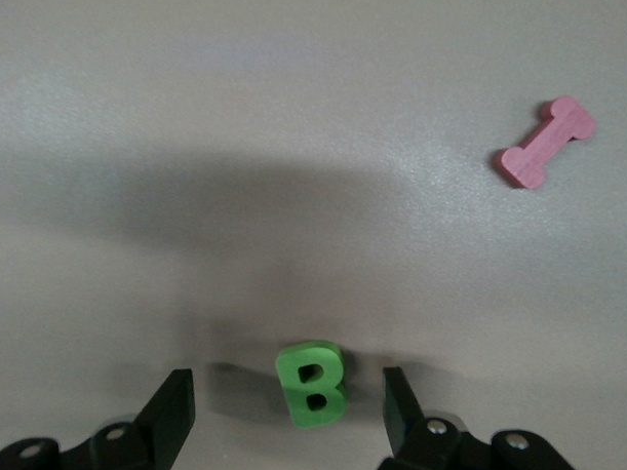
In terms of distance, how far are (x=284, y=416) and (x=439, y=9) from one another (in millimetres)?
165

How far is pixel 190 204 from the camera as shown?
15.2cm

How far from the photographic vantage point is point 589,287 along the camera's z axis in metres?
0.15

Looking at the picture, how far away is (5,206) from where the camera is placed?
0.510 ft

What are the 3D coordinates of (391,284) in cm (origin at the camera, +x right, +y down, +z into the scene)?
(3.0, 1.9, 15.2)

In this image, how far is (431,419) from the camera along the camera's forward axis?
0.11 meters

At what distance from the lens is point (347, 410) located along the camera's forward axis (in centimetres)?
15.8

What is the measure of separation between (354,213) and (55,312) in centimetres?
12.6

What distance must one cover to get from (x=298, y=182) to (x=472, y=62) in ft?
0.25

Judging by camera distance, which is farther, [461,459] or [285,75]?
[285,75]

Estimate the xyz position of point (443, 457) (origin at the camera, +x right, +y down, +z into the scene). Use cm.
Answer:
(3.2, 5.4, 9.6)

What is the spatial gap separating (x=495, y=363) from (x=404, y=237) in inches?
2.41

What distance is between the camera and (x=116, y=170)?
5.98 inches

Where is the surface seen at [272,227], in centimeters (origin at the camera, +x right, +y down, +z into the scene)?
(-1.6, -0.3, 15.1)

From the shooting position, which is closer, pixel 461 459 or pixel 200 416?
pixel 461 459

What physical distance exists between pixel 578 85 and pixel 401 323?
0.11m

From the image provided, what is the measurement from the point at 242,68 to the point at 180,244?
70 mm

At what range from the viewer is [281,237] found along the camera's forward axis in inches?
5.97

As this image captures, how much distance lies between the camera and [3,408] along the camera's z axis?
164 millimetres

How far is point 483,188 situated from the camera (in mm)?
147

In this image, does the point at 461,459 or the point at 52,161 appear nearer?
the point at 461,459
